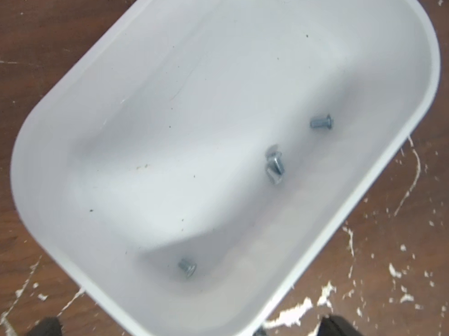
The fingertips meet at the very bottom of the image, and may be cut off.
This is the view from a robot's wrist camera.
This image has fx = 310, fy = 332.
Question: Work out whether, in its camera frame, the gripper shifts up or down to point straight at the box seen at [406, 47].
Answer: up

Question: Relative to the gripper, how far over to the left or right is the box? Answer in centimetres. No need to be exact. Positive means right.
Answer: 14

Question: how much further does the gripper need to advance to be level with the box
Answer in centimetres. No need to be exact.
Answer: 14

